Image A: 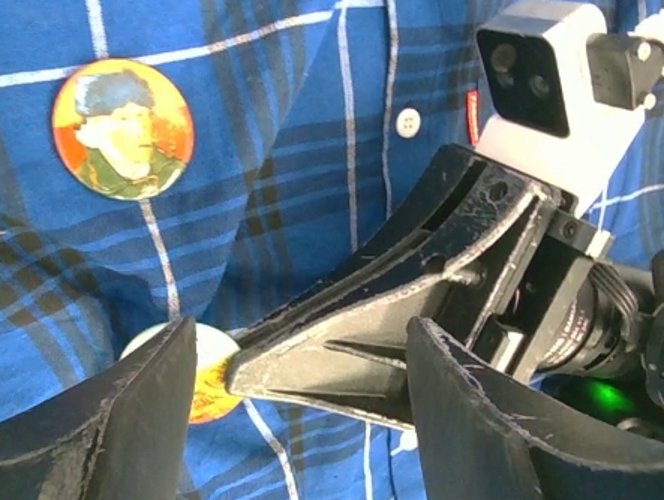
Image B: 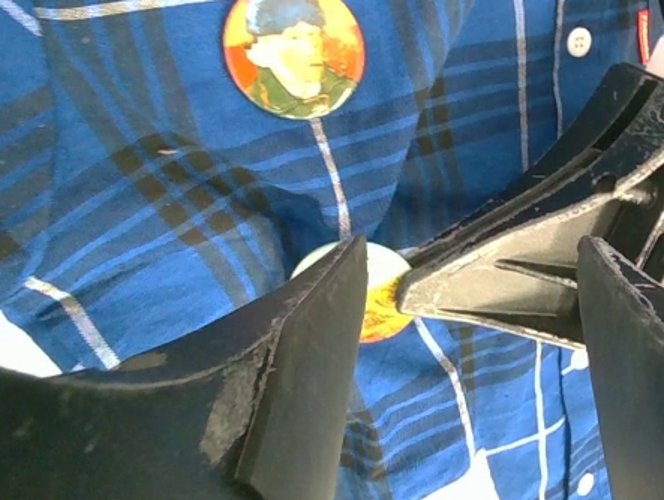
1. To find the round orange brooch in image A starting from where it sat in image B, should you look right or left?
Left
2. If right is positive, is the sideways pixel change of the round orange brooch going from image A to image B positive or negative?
Positive
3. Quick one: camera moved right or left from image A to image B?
Left
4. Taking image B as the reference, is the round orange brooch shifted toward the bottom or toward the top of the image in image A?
Toward the bottom
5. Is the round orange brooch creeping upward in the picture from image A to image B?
Yes
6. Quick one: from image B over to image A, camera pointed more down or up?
Up
